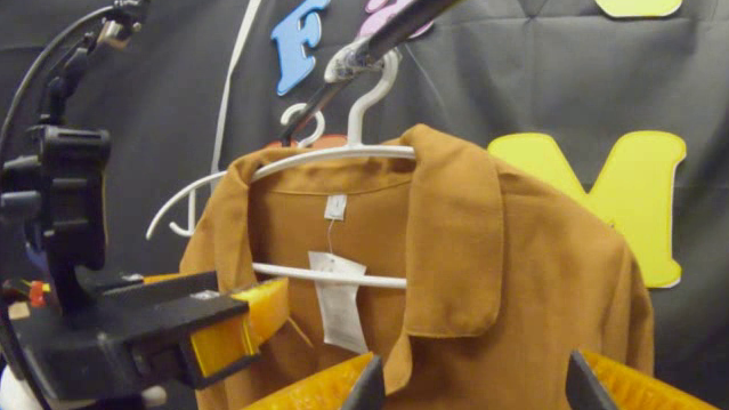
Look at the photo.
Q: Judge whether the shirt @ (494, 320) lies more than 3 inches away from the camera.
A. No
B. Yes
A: B. Yes
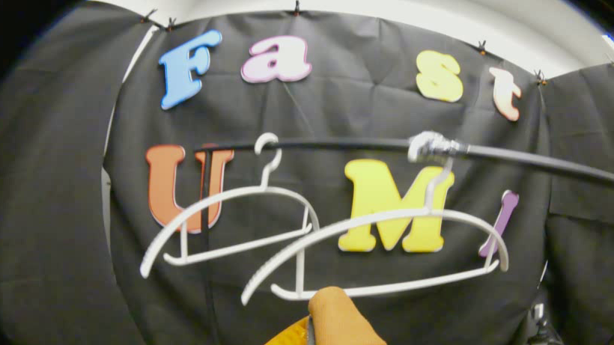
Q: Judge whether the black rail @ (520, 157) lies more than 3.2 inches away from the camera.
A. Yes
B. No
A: A. Yes
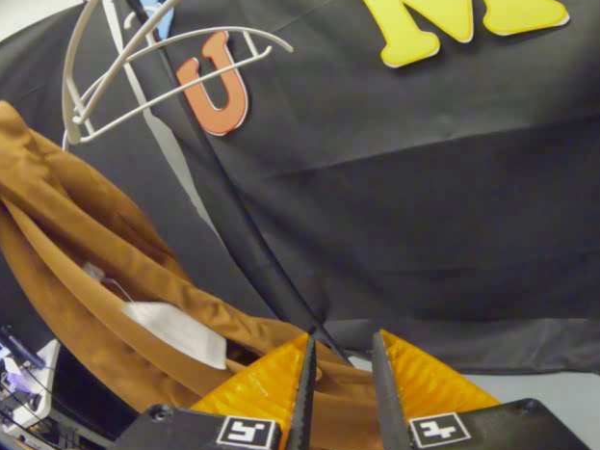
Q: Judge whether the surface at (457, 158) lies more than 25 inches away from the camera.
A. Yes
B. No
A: B. No
